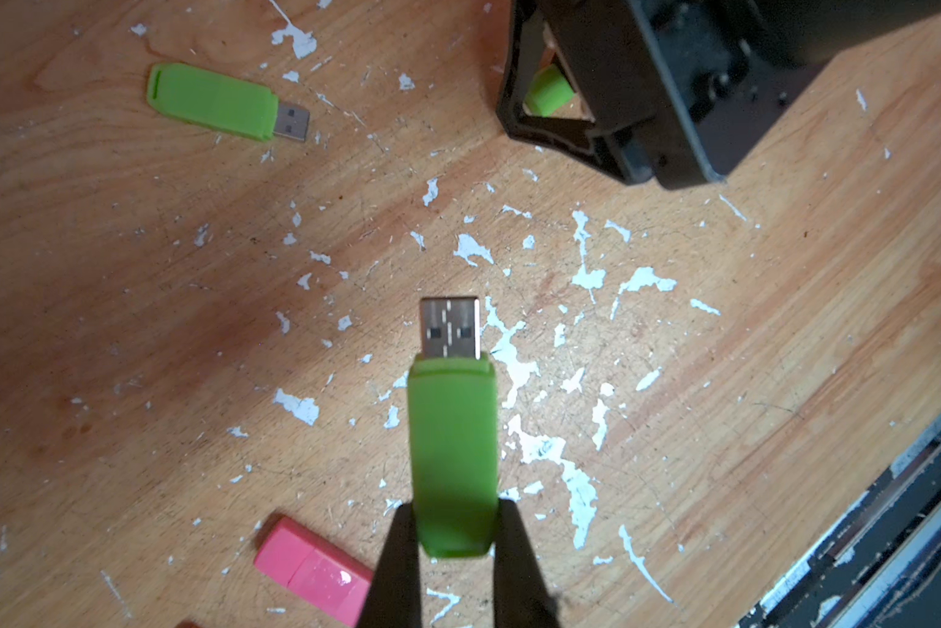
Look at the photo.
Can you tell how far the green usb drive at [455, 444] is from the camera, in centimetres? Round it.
~8 cm.

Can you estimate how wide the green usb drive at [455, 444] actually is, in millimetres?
~18 mm.

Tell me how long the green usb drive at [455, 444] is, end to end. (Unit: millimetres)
~52 mm.

